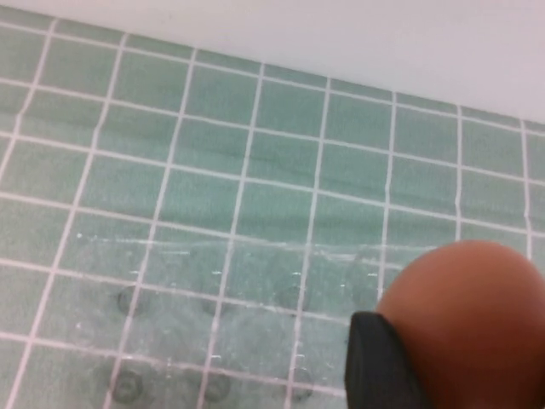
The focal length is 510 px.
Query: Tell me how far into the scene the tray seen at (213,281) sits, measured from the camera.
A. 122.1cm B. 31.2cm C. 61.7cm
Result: B
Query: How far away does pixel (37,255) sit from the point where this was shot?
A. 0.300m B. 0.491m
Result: A
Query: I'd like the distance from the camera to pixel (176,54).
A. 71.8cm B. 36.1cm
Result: B
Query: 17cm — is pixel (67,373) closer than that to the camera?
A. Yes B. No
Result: B
